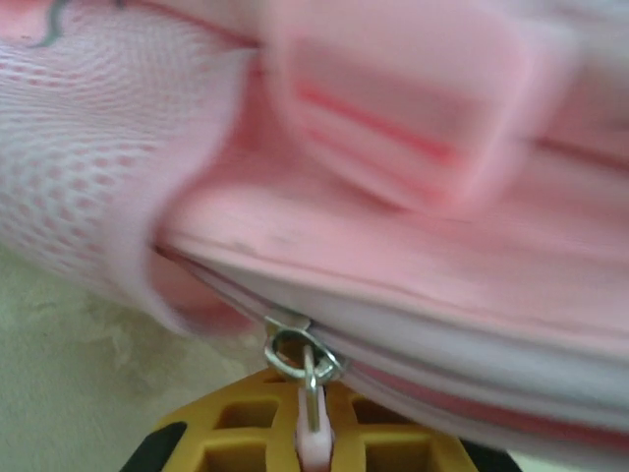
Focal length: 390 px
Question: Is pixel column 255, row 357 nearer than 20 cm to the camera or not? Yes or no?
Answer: yes

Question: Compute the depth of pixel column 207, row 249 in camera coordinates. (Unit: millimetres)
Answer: It's roughly 64 mm from the lens.

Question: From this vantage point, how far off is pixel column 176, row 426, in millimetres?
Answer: The camera is 62 mm from pixel column 176, row 426.

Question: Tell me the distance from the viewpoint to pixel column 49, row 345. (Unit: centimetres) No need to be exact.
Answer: Around 13 cm.

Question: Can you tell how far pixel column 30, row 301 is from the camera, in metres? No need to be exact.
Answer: 0.14 m from the camera.

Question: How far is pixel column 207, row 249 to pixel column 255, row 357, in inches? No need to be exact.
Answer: It's about 4 in.

